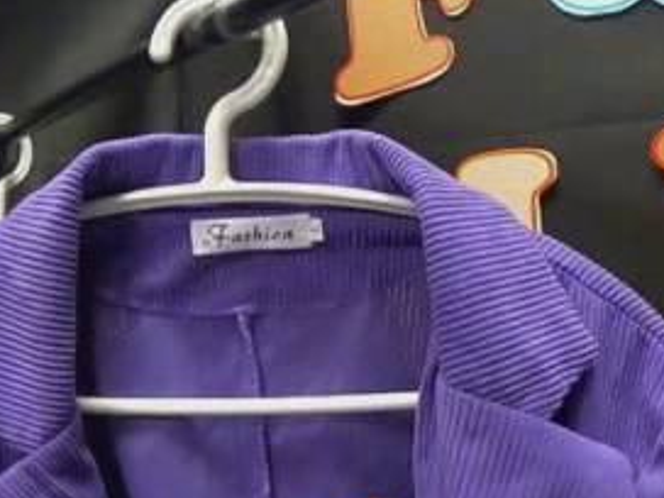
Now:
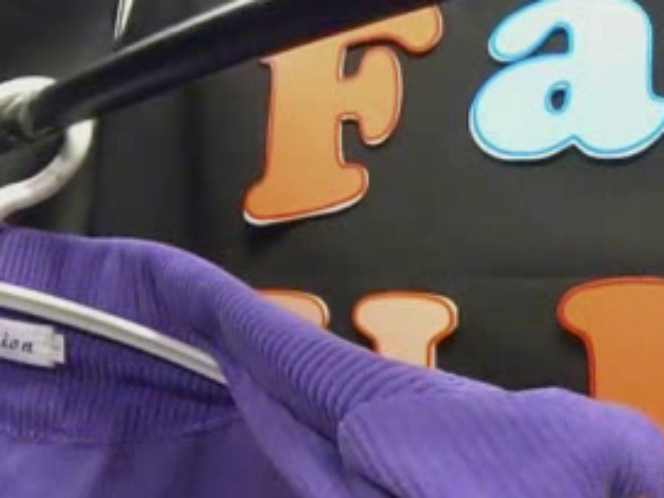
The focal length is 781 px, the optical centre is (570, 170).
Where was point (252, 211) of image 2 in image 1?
[343, 92]
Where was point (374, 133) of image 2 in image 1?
[453, 4]
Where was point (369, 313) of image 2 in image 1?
[473, 172]
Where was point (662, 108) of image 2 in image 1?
out of view
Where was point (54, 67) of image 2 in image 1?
out of view
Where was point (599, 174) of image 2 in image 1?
out of view
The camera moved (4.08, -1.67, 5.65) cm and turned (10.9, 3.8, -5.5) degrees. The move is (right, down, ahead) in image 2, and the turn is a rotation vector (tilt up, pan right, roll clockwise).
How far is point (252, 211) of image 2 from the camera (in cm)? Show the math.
In image 1: (343, 92)
Lens distortion: too large to triangulate
Depth by eye ≈ 93.9 cm
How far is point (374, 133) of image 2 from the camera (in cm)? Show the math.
In image 1: (453, 4)
Lens distortion: too large to triangulate
Depth by eye ≈ 92.7 cm
